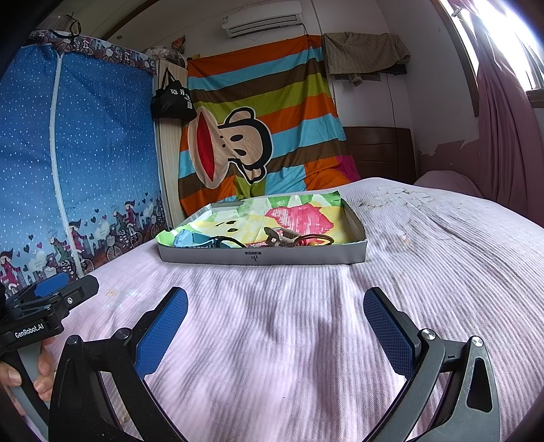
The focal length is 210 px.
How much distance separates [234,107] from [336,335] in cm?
178.3

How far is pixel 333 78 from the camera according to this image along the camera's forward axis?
1.41 metres

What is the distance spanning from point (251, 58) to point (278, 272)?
1931 mm

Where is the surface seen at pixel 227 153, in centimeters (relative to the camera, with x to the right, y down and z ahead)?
(-33.3, -55.8, 143.8)

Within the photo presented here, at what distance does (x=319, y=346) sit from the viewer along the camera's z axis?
0.523ft

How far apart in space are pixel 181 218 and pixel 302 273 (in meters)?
1.42

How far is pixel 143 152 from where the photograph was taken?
39.52 inches

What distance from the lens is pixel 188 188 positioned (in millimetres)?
1439

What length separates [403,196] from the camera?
422 mm

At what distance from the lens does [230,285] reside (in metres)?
0.26

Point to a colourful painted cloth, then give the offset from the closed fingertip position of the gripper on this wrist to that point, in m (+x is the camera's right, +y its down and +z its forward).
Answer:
(272, 217), offset (-0.002, -0.064, 0.349)

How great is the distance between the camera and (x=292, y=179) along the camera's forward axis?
1361mm

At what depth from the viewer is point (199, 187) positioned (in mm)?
1415

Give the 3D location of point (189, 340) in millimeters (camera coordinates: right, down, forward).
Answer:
(-85, 112, 177)

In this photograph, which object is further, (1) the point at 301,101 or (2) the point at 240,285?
(1) the point at 301,101

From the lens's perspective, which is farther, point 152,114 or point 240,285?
point 152,114

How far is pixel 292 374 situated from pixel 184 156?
159.9cm

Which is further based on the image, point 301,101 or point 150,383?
point 301,101
